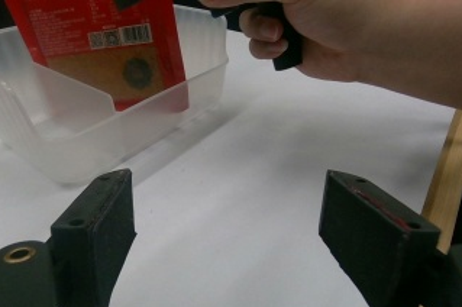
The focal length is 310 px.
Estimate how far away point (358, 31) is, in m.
0.200
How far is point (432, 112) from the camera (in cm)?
36.7
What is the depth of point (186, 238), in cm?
21.7
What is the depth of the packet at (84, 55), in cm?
29.5
